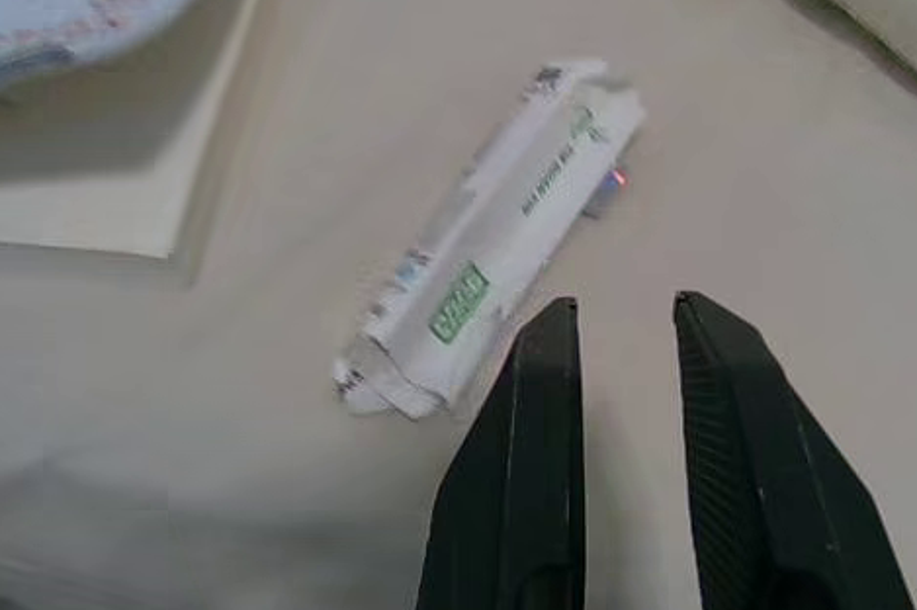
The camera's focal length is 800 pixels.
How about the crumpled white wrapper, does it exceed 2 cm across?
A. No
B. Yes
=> B.
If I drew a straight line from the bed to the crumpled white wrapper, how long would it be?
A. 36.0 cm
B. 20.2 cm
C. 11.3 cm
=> C.
